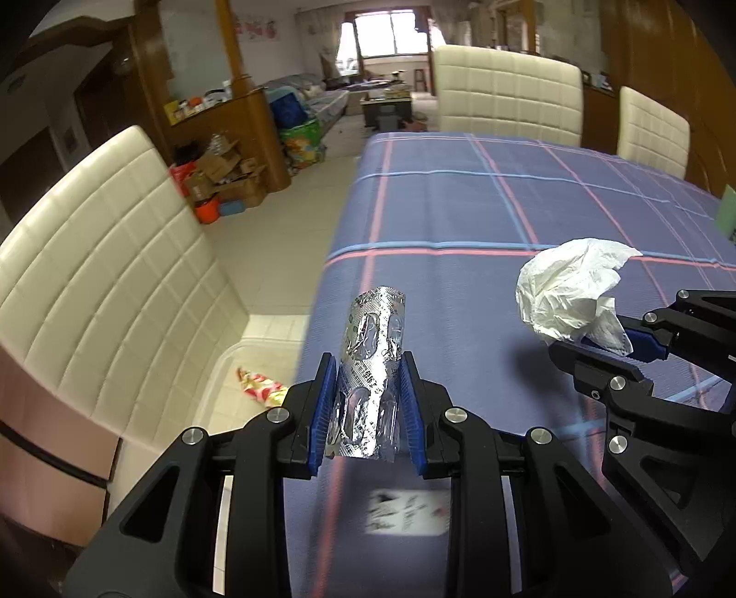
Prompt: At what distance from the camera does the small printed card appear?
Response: 0.116 m.

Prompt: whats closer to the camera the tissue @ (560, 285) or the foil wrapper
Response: The foil wrapper.

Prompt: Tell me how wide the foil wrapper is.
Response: 0.023 m.

